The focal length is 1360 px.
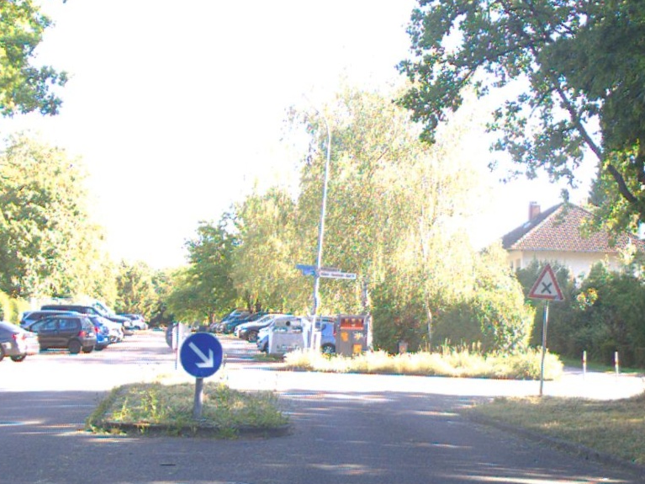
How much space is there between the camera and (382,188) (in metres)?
51.1

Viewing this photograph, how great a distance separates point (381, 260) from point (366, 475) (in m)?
40.1

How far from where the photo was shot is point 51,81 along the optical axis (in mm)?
25444

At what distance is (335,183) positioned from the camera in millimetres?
55255

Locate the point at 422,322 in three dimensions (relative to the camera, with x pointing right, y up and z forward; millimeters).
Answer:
(3918, -3006, 53097)

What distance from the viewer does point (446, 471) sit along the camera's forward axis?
47.1 feet

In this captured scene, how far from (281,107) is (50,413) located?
55134 millimetres

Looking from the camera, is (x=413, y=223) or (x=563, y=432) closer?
(x=563, y=432)

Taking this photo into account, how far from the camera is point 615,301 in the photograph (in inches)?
2129

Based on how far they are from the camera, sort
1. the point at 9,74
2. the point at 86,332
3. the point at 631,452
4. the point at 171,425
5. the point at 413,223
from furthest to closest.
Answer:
the point at 86,332
the point at 413,223
the point at 9,74
the point at 171,425
the point at 631,452

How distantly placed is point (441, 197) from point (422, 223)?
1.24 meters

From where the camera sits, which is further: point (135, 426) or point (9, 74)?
point (9, 74)

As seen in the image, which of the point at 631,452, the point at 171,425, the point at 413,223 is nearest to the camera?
the point at 631,452

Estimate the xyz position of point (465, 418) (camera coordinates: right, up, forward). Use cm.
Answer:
(251, -295, 2372)

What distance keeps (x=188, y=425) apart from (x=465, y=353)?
3022 centimetres

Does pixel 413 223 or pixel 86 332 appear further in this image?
pixel 86 332

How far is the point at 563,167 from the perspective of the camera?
2927cm

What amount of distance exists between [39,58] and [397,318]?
31.8 m

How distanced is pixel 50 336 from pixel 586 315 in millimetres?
25792

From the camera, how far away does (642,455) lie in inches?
627

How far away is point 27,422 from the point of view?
19.6 m

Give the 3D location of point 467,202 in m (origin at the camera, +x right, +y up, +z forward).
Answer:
(5.63, 1.45, 52.74)

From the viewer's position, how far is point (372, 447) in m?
17.0
